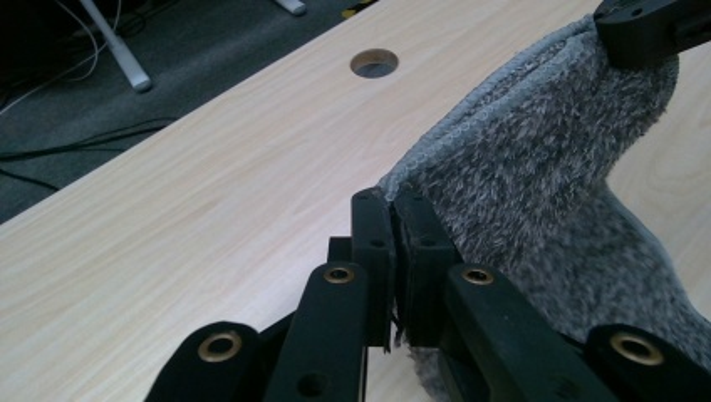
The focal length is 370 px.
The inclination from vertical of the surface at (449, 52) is 90°.
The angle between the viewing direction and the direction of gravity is 35°.
